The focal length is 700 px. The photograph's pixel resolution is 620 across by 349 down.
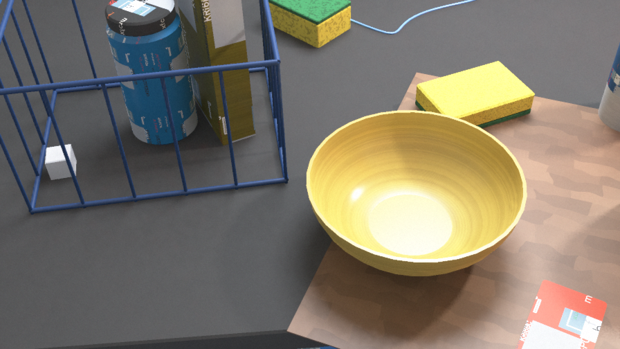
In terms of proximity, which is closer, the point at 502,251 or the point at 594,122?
the point at 502,251

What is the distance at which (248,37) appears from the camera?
0.908 metres

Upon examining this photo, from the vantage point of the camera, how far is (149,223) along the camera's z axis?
67.4 cm

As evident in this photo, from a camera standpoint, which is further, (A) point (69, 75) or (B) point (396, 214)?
(A) point (69, 75)

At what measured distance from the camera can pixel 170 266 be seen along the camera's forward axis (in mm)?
635

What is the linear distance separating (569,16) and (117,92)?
584 mm

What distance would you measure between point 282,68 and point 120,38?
23.8 centimetres

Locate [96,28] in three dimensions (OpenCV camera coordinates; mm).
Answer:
(-283, -193, 934)

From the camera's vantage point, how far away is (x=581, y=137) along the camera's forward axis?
0.744 metres

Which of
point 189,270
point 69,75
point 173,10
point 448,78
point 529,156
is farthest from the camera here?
point 69,75

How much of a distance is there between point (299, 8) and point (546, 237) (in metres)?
0.420

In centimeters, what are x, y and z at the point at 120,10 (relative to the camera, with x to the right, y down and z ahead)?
(-18.0, -15.6, 67.0)

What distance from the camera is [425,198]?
0.680 m

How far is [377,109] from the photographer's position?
2.595 feet

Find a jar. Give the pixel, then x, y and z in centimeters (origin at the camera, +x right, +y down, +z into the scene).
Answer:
(151, 50), at (-15.1, -11.8, 67.1)

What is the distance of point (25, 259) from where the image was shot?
64.6 cm

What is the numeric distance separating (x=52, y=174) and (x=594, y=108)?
0.585 meters

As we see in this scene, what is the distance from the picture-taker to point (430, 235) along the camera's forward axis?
64.5cm

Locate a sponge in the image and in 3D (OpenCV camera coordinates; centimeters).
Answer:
(477, 95), at (17.9, -8.4, 75.6)

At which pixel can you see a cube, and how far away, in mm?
(59,162), 708 mm
